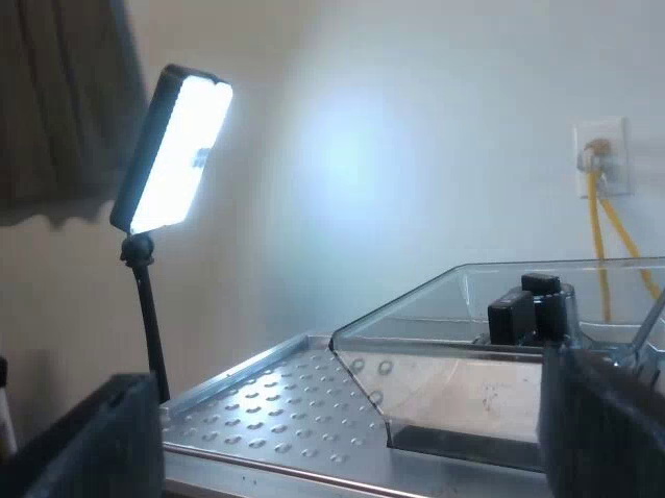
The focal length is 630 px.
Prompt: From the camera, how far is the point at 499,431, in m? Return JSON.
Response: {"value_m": 0.27}

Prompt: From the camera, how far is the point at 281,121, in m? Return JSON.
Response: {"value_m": 1.32}

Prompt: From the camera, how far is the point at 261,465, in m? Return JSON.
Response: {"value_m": 0.29}

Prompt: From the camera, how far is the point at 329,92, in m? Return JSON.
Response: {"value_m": 1.24}

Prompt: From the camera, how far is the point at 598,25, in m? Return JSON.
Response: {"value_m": 0.97}

